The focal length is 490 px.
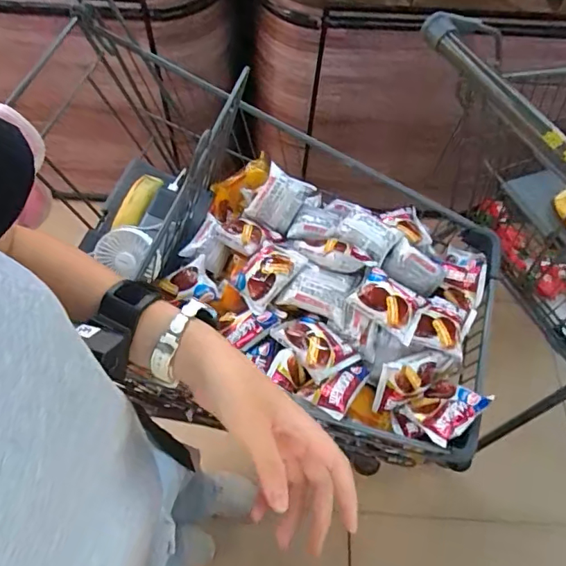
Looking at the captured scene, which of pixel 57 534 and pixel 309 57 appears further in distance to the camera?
pixel 309 57

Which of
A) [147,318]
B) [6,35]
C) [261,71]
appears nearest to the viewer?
[147,318]

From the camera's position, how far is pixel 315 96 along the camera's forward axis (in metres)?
1.162

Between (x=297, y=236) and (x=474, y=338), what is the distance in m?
0.309

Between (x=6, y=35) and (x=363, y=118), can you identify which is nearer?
(x=6, y=35)

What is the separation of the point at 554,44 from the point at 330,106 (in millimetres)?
496

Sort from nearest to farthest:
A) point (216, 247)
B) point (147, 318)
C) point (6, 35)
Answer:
point (147, 318), point (216, 247), point (6, 35)

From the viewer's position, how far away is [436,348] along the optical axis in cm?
67.1

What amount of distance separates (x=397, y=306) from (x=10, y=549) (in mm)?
529

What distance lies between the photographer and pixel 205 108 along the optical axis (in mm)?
801

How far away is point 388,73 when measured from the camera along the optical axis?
1.169 m

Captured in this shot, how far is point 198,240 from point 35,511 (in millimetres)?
550

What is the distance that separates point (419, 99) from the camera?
1217 mm

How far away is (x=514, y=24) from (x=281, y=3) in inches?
19.25

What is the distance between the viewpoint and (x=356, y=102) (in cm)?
122.3

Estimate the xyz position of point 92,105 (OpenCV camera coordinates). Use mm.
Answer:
(-471, -440, 1184)

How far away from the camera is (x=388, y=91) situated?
122.1 cm

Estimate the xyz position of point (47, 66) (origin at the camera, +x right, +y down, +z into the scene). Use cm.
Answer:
(-54.4, -50.1, 110.1)

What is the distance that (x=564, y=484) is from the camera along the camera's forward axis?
49.75 inches

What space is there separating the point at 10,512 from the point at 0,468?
0.060 ft

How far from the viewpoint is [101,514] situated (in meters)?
0.276

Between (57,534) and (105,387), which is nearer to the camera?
(57,534)

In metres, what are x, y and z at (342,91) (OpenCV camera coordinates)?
(0.143, -0.463, 1.178)
